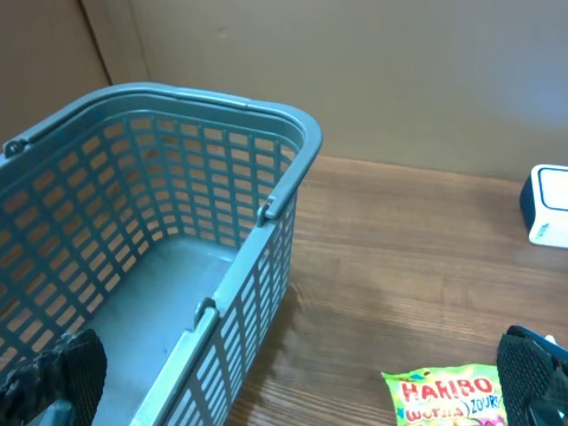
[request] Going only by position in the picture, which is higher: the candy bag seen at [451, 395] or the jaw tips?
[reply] The jaw tips
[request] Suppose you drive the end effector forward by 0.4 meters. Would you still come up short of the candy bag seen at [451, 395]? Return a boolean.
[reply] False
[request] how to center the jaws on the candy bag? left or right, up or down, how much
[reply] 0.168 meters right; 0.305 meters down
